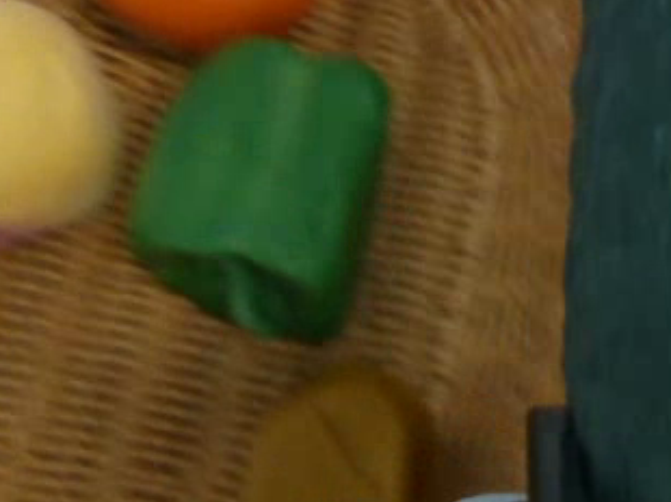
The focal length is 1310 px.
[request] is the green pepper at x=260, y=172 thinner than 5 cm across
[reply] nope
